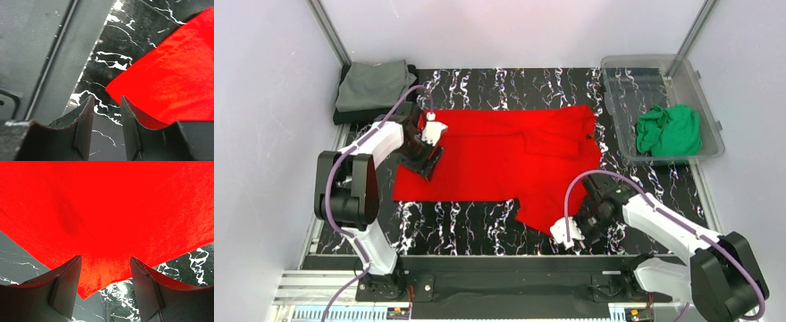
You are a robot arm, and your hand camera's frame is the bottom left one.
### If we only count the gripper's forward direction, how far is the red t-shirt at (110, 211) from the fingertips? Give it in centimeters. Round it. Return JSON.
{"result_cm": 4}

